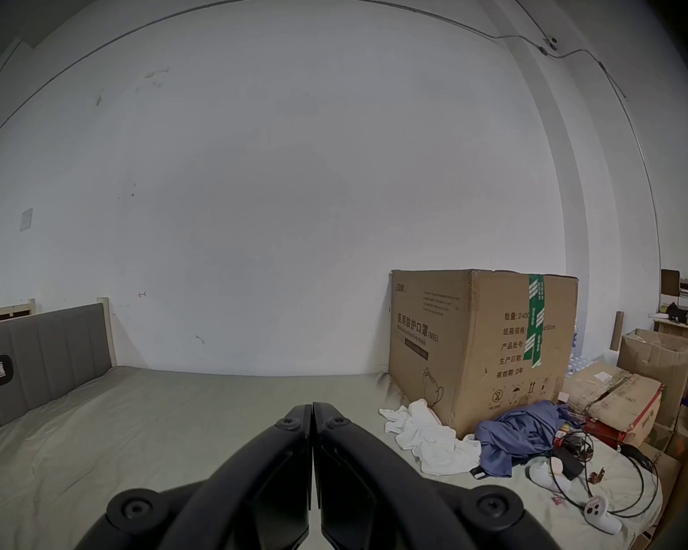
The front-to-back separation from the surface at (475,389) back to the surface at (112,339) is 36cm.
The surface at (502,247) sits 127cm from the camera.
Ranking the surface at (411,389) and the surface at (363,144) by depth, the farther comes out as the surface at (363,144).
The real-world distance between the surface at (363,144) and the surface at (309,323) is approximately 92cm.
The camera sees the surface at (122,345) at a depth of 96cm.
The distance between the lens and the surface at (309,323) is 112cm.
